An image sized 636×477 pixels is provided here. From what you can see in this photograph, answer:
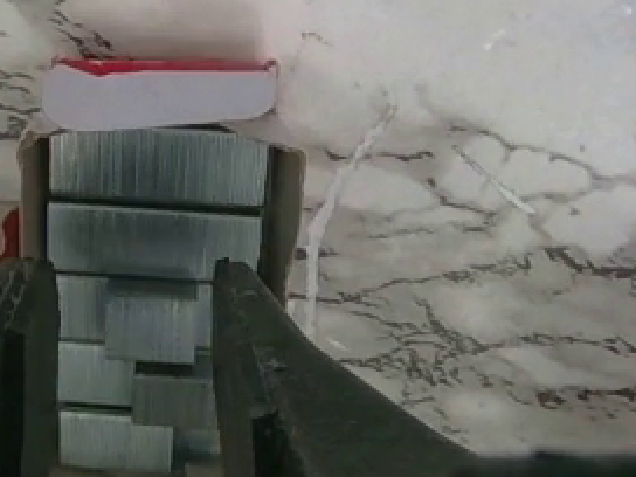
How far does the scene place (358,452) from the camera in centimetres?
8.1

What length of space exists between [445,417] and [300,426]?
108mm

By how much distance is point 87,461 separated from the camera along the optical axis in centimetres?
17.9

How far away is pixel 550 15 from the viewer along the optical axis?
15.9 cm

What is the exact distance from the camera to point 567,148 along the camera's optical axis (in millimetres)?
169

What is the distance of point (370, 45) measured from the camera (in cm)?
15.9

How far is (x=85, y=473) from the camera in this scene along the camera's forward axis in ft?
0.588

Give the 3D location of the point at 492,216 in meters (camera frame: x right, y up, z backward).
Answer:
(0.028, 0.004, -0.173)

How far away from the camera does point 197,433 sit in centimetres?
17.7

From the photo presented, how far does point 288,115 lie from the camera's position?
0.163 meters

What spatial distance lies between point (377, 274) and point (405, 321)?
0.010m

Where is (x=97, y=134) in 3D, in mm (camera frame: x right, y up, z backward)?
(-35, 16, -154)

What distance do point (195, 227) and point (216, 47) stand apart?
2.9cm

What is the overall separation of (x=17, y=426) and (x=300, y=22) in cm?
7.8

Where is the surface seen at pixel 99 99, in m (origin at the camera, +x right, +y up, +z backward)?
(-0.031, 0.020, -0.139)

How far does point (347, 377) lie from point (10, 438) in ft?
0.115

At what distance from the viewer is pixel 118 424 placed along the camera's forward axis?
176 mm

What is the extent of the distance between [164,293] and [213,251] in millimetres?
10
